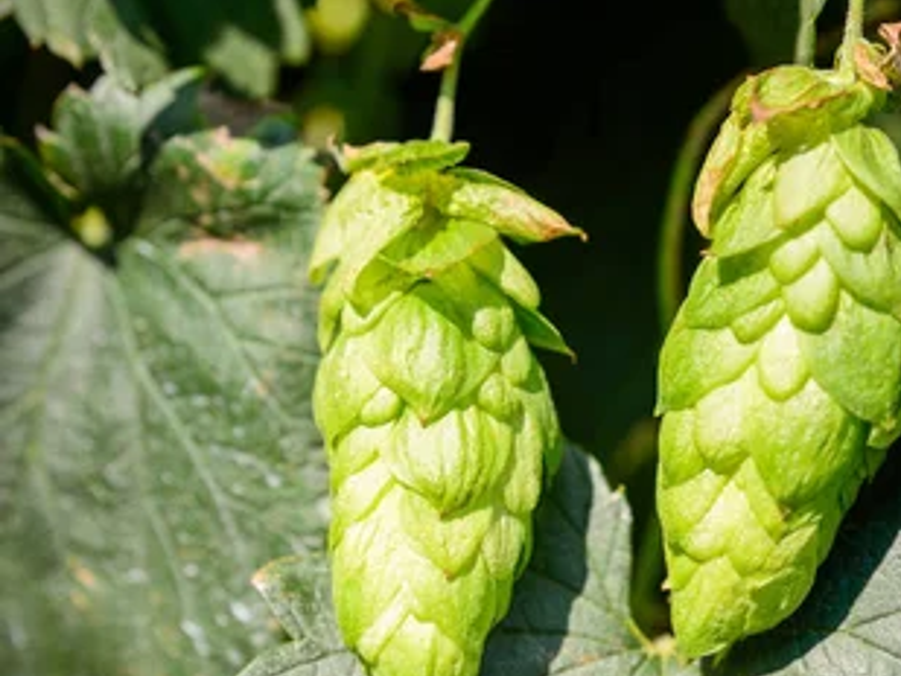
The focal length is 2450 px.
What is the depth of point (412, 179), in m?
0.202
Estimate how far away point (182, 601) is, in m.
0.248
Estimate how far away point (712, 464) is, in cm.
19.3
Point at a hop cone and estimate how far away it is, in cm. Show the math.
Position in the image: (788, 348)
Edge pixels: (718, 651), (870, 50)
Apparent span = √((870 - 718)² + (651 - 50)²) = 620 px
True span ≈ 4.9 cm
Depth = focal length · true span / apparent span = 2450 · 4.9 / 620 = 19.4 cm
